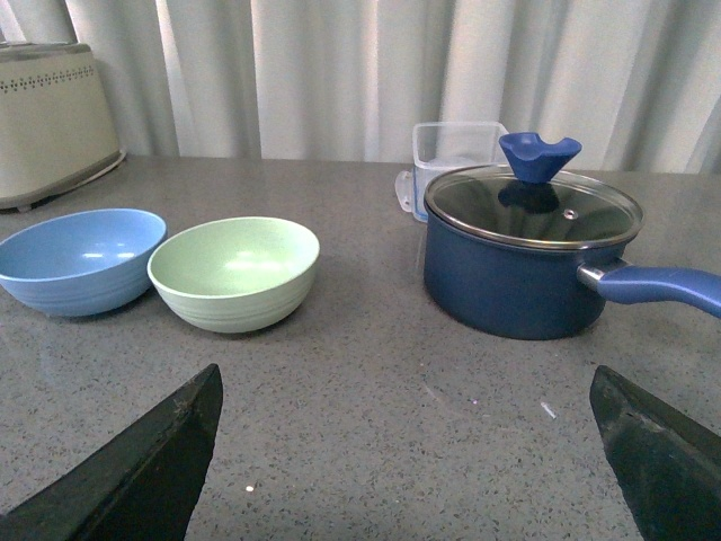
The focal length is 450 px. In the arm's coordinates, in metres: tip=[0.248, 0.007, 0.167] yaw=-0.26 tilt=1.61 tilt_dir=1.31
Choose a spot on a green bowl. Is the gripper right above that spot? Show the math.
Green bowl: pixel (233, 275)
Going straight down, the gripper lands: below the picture
Offset right in the picture ≈ -0.132 m
Offset up in the picture ≈ 0.296 m
Picture right, in the arm's axes = (cos(yaw), sin(yaw)) = (cos(-0.26), sin(-0.26)) = (0.966, -0.257)
Picture up, in the arm's axes = (-sin(yaw), cos(yaw)) = (0.257, 0.966)
Move = offset right × picture right + offset up × picture up = -0.132 × (0.966, -0.257) + 0.296 × (0.257, 0.966) = (-0.051, 0.320) m
Goal = tip + move = (0.248, 0.007) + (-0.051, 0.320) = (0.197, 0.327) m
Length of the move = √((-0.051)² + 0.320²) = 0.324 m
Lined up (within 0.02 m)? 0.324 ≥ 0.02, so no
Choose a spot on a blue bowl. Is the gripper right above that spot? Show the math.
Blue bowl: pixel (79, 264)
Going straight down, the gripper lands: below the picture
Offset right in the picture ≈ -0.285 m
Offset up in the picture ≈ 0.308 m
Picture right, in the arm's axes = (cos(yaw), sin(yaw)) = (cos(-0.26), sin(-0.26)) = (0.966, -0.257)
Picture up, in the arm's axes = (-sin(yaw), cos(yaw)) = (0.257, 0.966)
Move = offset right × picture right + offset up × picture up = -0.285 × (0.966, -0.257) + 0.308 × (0.257, 0.966) = (-0.196, 0.371) m
Goal = tip + move = (0.248, 0.007) + (-0.196, 0.371) = (0.052, 0.378) m
Length of the move = √((-0.196)² + 0.371²) = 0.420 m
Lined up (within 0.02 m)? 0.420 ≥ 0.02, so no
